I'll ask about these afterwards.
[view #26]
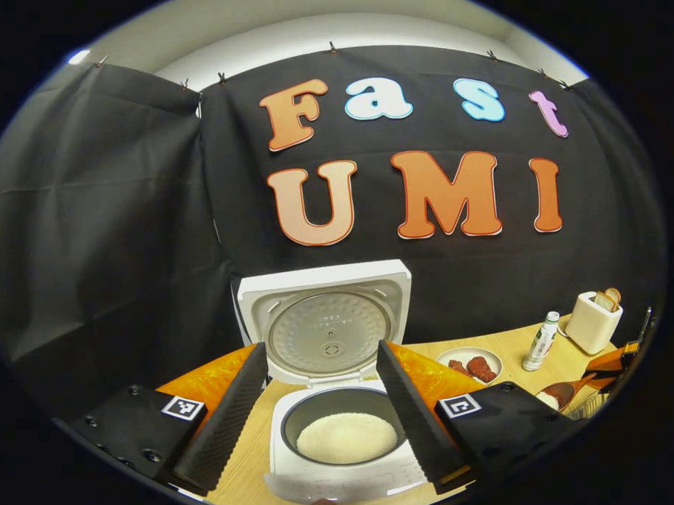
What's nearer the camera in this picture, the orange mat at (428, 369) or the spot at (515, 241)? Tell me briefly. The orange mat at (428, 369) is the nearer one.
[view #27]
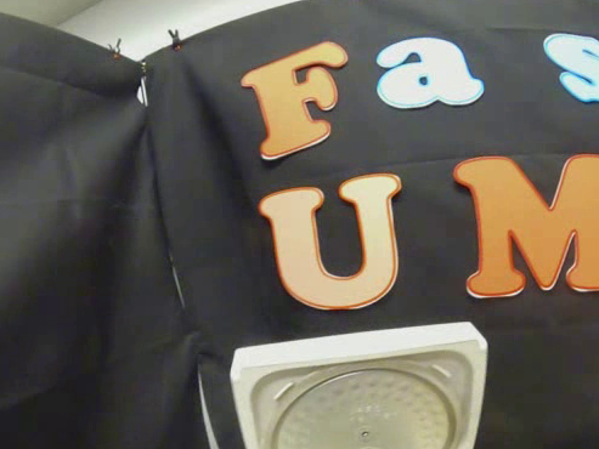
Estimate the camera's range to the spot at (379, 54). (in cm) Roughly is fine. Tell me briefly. I'd say 85 centimeters.
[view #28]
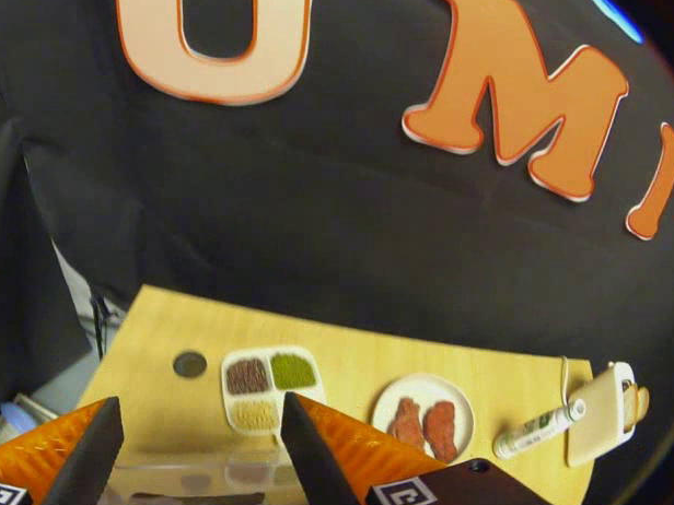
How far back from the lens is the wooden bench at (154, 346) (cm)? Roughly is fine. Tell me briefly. Depth: 51 centimeters.
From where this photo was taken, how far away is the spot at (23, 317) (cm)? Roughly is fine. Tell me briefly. Maybe 61 centimeters.
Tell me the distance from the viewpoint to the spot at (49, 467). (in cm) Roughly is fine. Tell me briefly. 6 centimeters from the camera.
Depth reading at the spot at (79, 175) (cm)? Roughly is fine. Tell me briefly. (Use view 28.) Maybe 60 centimeters.
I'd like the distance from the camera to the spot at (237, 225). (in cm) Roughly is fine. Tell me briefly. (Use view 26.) 92 centimeters, roughly.
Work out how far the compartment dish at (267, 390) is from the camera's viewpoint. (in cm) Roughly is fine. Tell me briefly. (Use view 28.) Estimated at 50 centimeters.
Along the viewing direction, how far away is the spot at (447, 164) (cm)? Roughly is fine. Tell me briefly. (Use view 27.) It's roughly 76 centimeters from the lens.
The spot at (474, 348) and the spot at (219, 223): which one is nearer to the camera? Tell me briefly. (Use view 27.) The spot at (474, 348) is nearer the lens.
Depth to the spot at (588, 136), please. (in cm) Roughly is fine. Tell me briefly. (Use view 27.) I'd say 62 centimeters.
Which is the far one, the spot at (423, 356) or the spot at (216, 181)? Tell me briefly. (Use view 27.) The spot at (216, 181), by depth.
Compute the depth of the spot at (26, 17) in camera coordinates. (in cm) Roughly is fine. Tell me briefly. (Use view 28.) The spot at (26, 17) sits about 30 centimeters away.
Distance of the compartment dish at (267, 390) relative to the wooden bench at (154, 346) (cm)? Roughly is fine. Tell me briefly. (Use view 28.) Best guess: 21 centimeters.
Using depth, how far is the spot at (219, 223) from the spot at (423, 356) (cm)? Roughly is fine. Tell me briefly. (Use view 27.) 81 centimeters or so.
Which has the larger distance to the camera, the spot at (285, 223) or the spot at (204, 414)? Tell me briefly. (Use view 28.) The spot at (285, 223) lies farther out.
